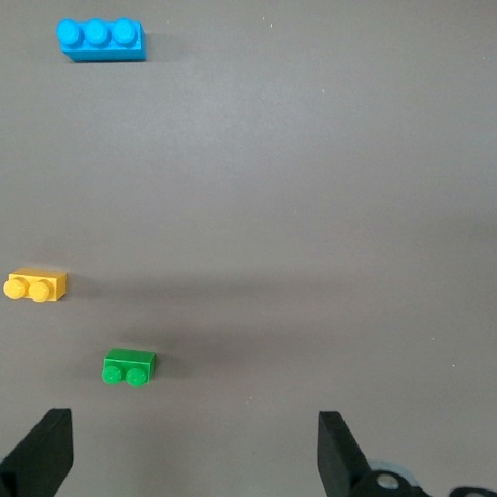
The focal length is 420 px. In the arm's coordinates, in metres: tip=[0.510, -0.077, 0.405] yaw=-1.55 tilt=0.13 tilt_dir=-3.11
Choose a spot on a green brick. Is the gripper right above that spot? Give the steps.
Green brick: pixel (130, 365)
Spot straight below the gripper: (215, 243)
Offset right in the image: about -0.117 m
Offset up in the image: about -0.157 m
Image right, in the arm's axes = (cos(yaw), sin(yaw)) = (cos(-1.55), sin(-1.55)) = (0.021, -1.000)
Image up, in the arm's axes = (-sin(yaw), cos(yaw)) = (1.000, 0.021)
Move = offset right * image right + offset up * image up = -0.117 * (0.021, -1.000) + (-0.157) * (1.000, 0.021) = (-0.159, 0.114) m
New position = tip + move = (0.510, -0.077) + (-0.159, 0.114) = (0.351, 0.037) m
Distance to move = sqrt((-0.159)^2 + 0.114^2) = 0.196 m
Lined up (within 0.02 m)? 0.196 >= 0.02, so no
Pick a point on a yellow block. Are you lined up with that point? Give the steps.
Yellow block: pixel (38, 284)
Spot straight below the gripper: (215, 243)
Offset right in the image: about -0.225 m
Offset up in the image: about -0.040 m
Image right, in the arm's axes = (cos(yaw), sin(yaw)) = (cos(-1.55), sin(-1.55)) = (0.021, -1.000)
Image up, in the arm's axes = (-sin(yaw), cos(yaw)) = (1.000, 0.021)
Move = offset right * image right + offset up * image up = -0.225 * (0.021, -1.000) + (-0.040) * (1.000, 0.021) = (-0.045, 0.224) m
New position = tip + move = (0.510, -0.077) + (-0.045, 0.224) = (0.465, 0.147) m
Distance to move = sqrt((-0.045)^2 + 0.224^2) = 0.228 m
Lined up (within 0.02 m)? 0.228 >= 0.02, so no
